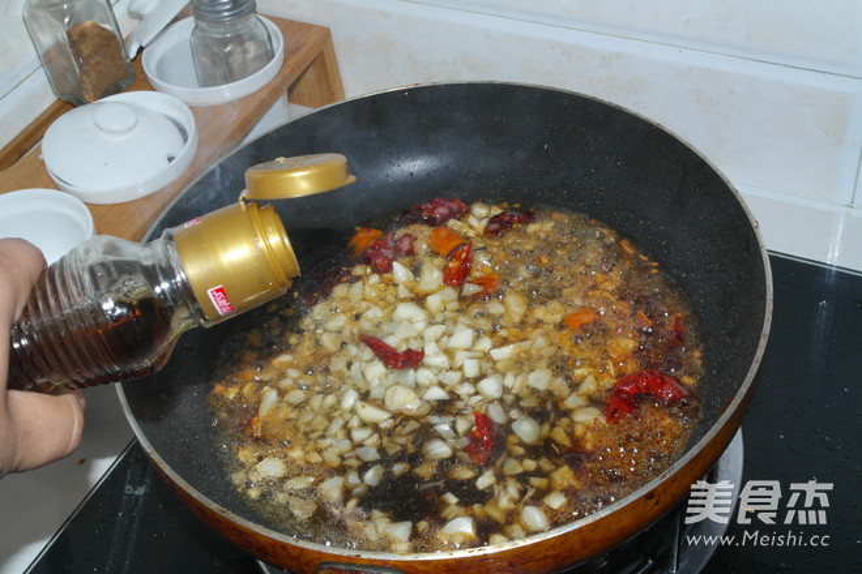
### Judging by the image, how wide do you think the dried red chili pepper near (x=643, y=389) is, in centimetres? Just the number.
2.1

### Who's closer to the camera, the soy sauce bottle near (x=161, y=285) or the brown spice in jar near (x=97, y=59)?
soy sauce bottle

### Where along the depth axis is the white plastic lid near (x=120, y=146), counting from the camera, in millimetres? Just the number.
723

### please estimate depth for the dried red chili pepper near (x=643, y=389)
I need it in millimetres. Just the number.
657

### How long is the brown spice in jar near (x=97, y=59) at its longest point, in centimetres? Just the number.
4.5

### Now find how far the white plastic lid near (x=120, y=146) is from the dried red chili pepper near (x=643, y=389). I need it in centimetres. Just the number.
31.8

